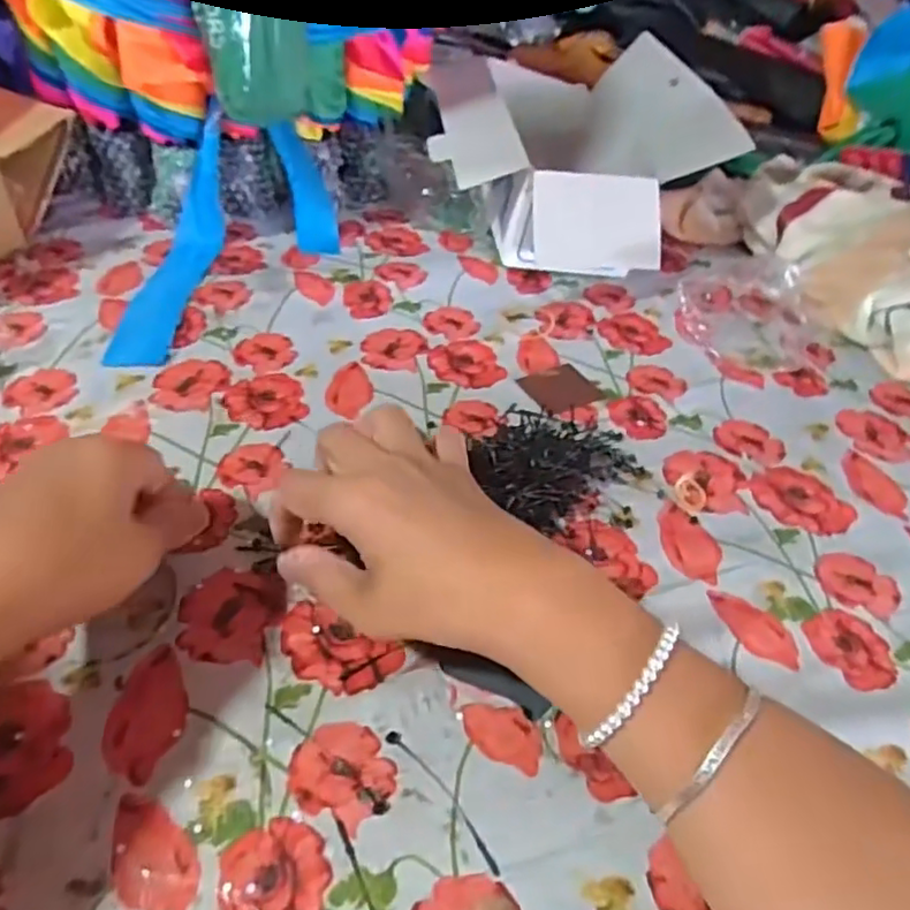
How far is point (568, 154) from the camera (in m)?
0.568
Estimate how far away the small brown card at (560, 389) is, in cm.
45.3
